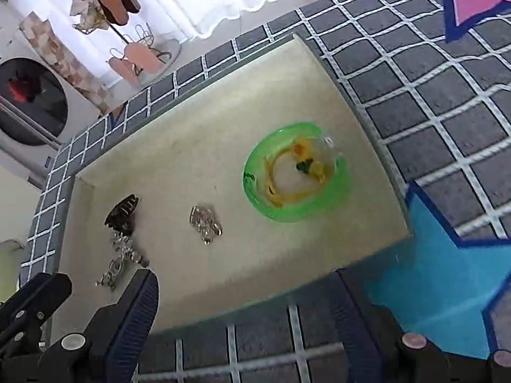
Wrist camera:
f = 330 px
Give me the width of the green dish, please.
2.7 inches
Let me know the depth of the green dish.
7.8 inches
